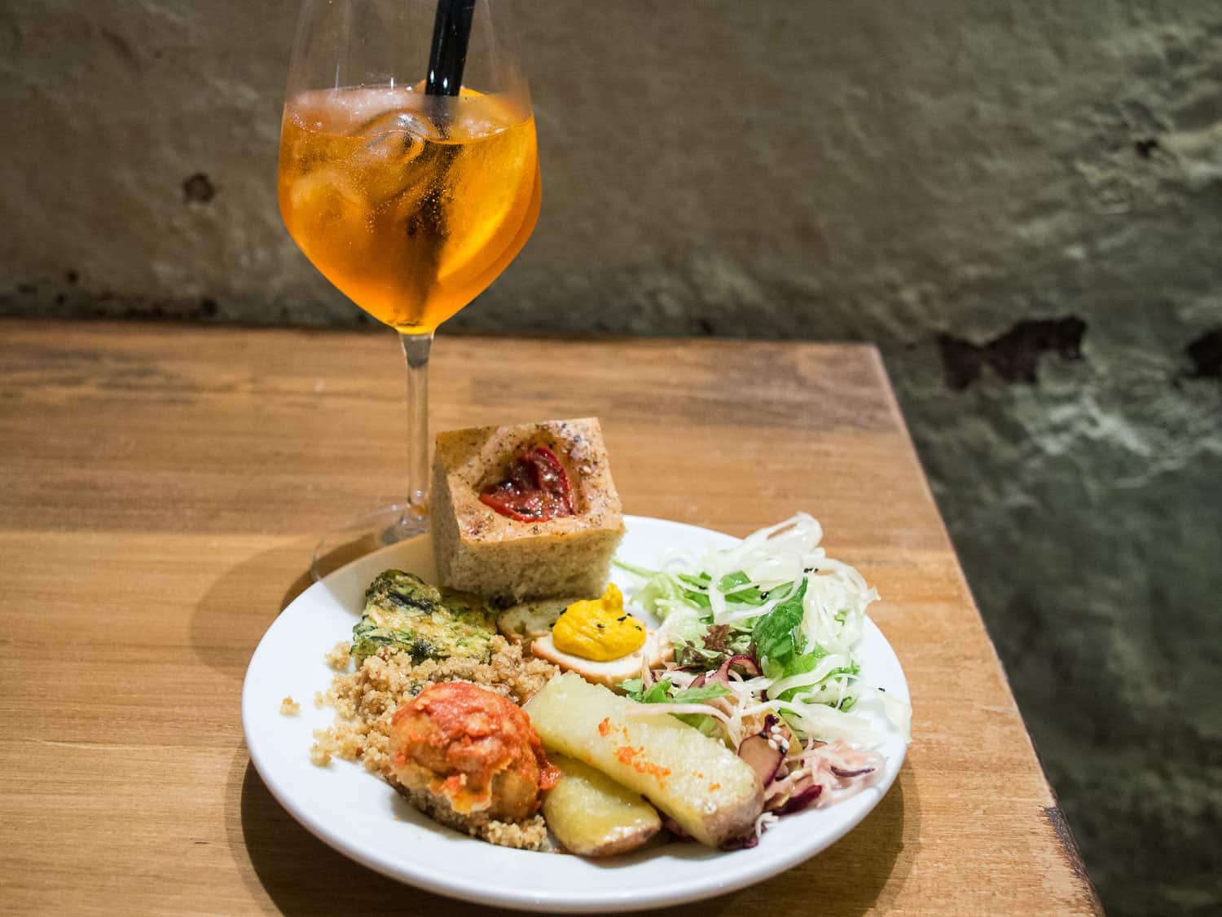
**Question:** Is the glass stem at (417, 425) further back in the scene than the shredded cabbage salad at (770, 662)?
**Answer:** yes

**Question:** The breaded meatball at (469, 753) and the focaccia bread square at (517, 542): which of them is farther from the lens?
**Answer:** the focaccia bread square

**Question:** Between the spot at (91, 135) and the roasted potato wedge at (652, 757), which is nearer the lens?
**Answer:** the roasted potato wedge at (652, 757)

**Question:** which is nearer, the spot at (718, 622) or the spot at (170, 474)
**Answer:** the spot at (718, 622)

**Question:** From this vantage point, how far off is the zucchini frittata slice at (422, 620)?
**Answer:** 570 mm

**Question:** Estimate the camera's range to the spot at (225, 664).
**Answer:** 582 mm

**Question:** Measure the breaded meatball at (469, 753) to the shredded cabbage salad at (770, 662), straight line.
**Answer:** 119 mm

